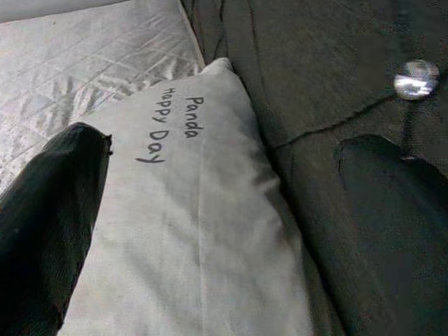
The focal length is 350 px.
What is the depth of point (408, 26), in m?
0.160
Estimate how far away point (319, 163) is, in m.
0.292
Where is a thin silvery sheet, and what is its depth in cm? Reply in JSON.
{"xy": [3, 85], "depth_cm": 86.5}
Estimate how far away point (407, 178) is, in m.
0.074
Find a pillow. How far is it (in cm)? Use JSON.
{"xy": [3, 282], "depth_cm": 5.5}
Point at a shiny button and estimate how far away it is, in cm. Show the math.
Position in the image: (416, 83)
Opposite edges: (416, 60), (416, 99)
Apparent span = 99 - 60 = 39 px
Actual span ~ 1.8 cm
Depth = focal length * actual span / apparent span = 350 * 1.8 / 39 = 16.2 cm
